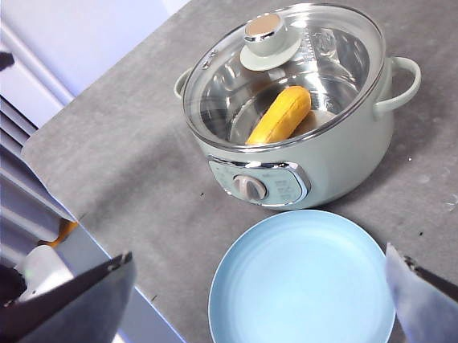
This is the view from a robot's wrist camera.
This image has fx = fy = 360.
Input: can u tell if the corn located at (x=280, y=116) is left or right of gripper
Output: right
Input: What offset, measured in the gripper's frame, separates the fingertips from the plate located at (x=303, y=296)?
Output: 44 millimeters right, 176 millimeters down and 211 millimeters forward
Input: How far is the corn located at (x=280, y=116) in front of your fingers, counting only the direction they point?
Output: 338 millimeters
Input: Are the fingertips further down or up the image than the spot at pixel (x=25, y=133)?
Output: down
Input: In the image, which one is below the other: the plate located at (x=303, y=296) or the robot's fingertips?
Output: the plate located at (x=303, y=296)
